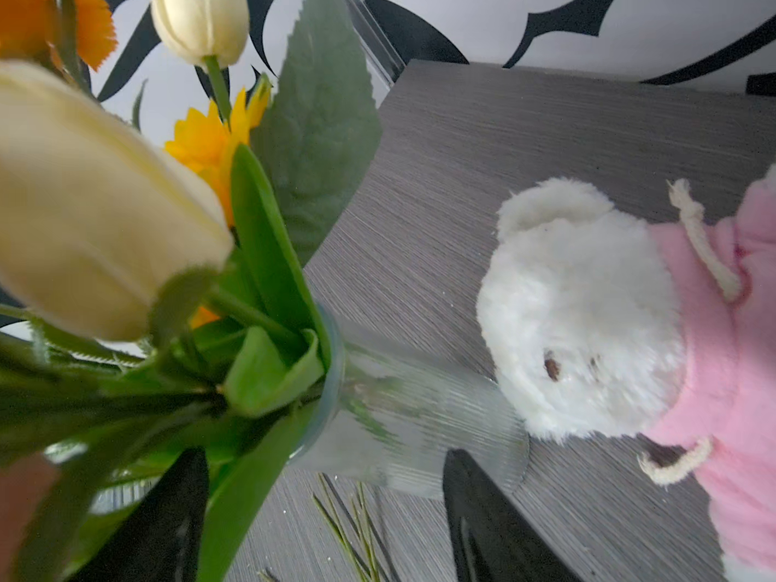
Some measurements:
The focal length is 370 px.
claw alignment to the cream tulip at (200, 13) - 0.05 m to the left, 0.10 m up
gripper tip distance to the plush bunny - 0.16 m
TCP to the cream tulip at (200, 13) along tool axis - 0.08 m
